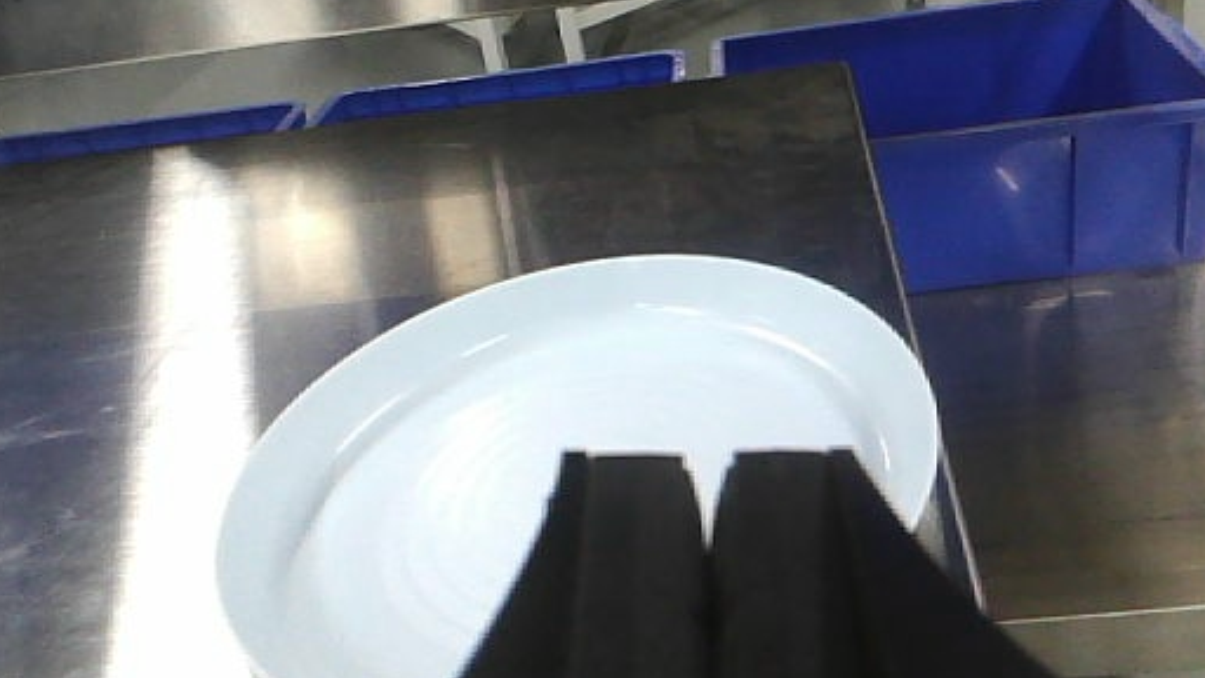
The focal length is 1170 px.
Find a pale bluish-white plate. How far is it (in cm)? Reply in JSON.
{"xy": [384, 514], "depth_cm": 32.1}
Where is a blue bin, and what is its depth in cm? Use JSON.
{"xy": [1043, 128], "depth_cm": 108.9}
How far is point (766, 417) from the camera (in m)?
0.333
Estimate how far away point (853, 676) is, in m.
0.087
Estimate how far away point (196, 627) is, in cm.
29.6
